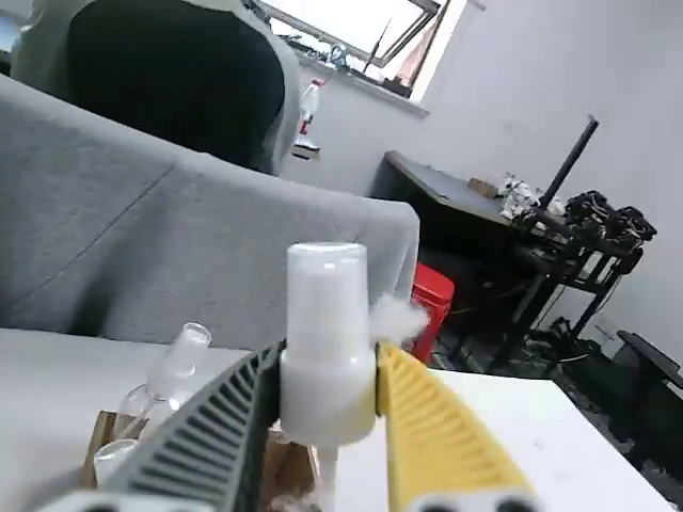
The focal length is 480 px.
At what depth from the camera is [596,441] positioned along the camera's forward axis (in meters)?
0.590

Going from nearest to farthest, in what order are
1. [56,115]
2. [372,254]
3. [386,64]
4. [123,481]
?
[123,481] → [56,115] → [372,254] → [386,64]

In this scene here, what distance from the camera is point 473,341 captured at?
1.841 metres

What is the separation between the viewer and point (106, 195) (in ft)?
1.298

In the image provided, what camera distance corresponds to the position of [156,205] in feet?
1.349

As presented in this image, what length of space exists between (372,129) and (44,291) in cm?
185.7

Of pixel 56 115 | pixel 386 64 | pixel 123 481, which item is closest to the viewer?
pixel 123 481

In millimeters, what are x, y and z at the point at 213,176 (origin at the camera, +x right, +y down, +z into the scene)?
(-112, -70, 415)

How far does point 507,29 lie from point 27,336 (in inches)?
86.02

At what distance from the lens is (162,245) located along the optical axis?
0.437 m

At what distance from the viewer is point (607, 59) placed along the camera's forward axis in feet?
7.238

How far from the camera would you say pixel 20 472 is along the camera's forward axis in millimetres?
330

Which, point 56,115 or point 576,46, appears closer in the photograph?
point 56,115

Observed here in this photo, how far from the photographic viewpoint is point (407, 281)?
53.2 centimetres

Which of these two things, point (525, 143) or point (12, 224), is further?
point (525, 143)

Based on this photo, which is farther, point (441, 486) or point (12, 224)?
point (12, 224)

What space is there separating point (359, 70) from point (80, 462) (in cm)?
194.9

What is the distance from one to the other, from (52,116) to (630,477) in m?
0.677

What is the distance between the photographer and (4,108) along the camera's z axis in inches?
14.07

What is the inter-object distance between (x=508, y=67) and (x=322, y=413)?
7.660 ft

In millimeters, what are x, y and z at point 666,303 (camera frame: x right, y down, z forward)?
(1266, 180, 1892)

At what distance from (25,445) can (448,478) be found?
38.0cm

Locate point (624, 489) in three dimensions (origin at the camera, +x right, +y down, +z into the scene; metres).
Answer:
(0.306, 0.252, 0.524)
